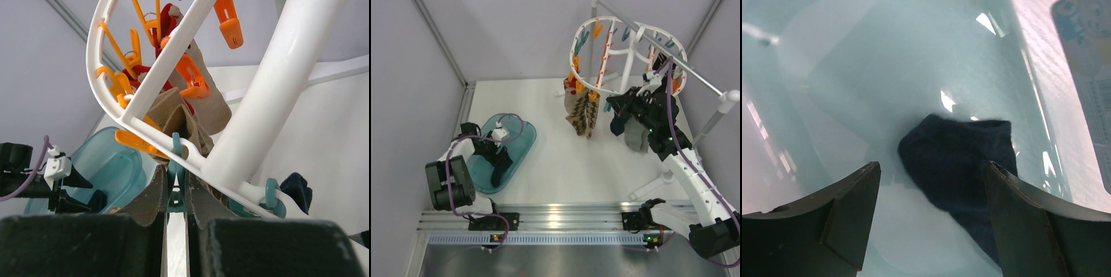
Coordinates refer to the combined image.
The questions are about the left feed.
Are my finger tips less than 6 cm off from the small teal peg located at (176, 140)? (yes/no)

Yes

